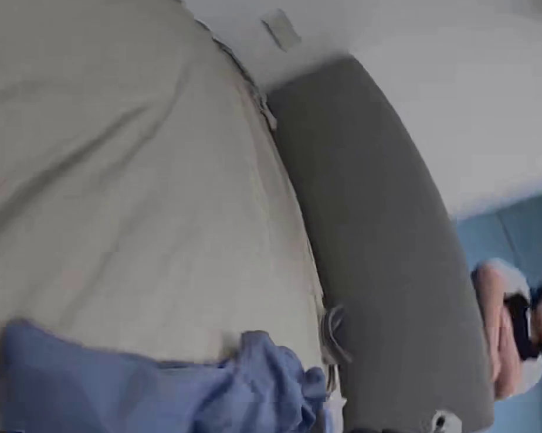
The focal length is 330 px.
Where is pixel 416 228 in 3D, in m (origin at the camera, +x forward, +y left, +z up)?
(1.073, -0.485, -0.019)

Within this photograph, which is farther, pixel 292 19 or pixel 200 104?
pixel 292 19

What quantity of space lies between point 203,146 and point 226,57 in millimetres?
874

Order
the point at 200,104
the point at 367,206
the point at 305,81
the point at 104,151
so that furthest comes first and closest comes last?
the point at 305,81 > the point at 367,206 > the point at 200,104 > the point at 104,151

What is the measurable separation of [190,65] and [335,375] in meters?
0.910

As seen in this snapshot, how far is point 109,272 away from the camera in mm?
233

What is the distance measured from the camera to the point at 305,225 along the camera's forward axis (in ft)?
4.012

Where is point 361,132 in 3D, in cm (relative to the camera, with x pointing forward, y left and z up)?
(130.3, -36.5, 33.3)

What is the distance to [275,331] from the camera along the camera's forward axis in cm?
56.4

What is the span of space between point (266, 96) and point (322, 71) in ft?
0.960

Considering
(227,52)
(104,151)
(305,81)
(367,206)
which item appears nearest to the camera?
(104,151)

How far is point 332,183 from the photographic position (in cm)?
125.5

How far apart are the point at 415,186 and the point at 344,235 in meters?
0.310

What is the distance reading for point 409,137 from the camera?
122.9 cm

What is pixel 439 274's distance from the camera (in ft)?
3.244

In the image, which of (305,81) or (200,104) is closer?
(200,104)

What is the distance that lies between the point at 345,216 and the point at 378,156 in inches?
10.61

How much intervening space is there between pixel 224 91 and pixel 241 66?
58.3cm

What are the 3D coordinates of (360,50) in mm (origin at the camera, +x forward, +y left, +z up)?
(1474, -461, 774)

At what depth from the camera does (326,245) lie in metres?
1.166

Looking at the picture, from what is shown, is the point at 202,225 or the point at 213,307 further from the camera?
the point at 202,225

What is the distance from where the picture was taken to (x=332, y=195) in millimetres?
1236

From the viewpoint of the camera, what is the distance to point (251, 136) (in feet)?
3.136
